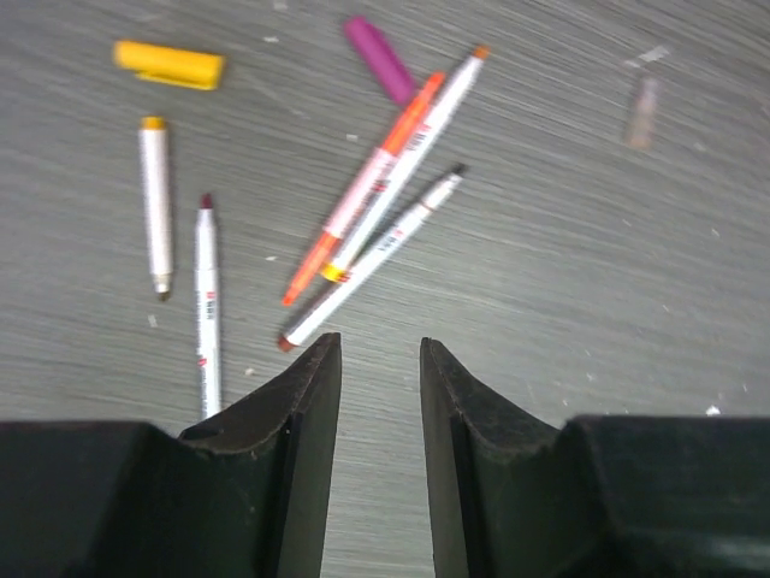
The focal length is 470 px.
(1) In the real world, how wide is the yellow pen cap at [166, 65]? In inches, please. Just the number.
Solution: 0.5
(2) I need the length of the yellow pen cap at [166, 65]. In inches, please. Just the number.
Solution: 1.7
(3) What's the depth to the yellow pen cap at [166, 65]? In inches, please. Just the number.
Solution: 7.8
